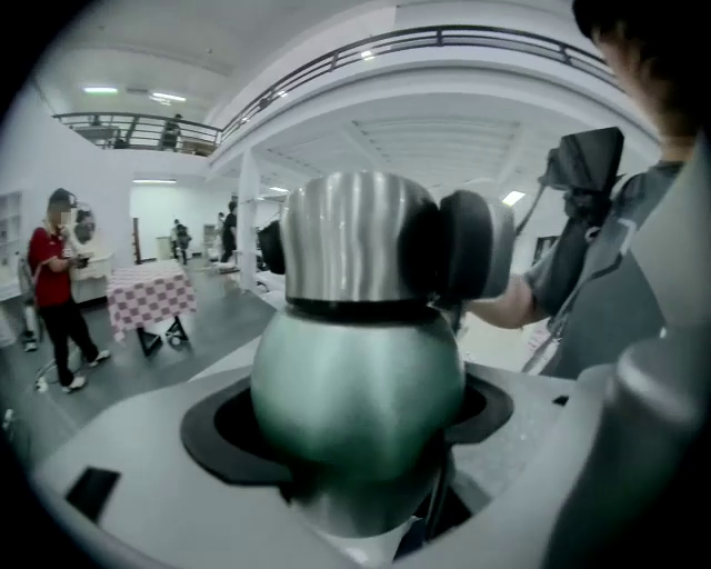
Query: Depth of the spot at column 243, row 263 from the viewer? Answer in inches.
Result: Its depth is about 103.7 in.
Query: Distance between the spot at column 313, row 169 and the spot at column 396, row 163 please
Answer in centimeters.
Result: That's roughly 227.9 cm.
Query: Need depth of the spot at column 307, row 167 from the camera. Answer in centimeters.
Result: Around 381.0 cm.
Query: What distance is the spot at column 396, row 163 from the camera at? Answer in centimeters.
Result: Approximately 293.7 cm.
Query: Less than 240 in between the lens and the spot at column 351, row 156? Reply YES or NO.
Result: YES
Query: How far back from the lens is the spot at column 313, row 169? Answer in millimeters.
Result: Approximately 3968 mm.
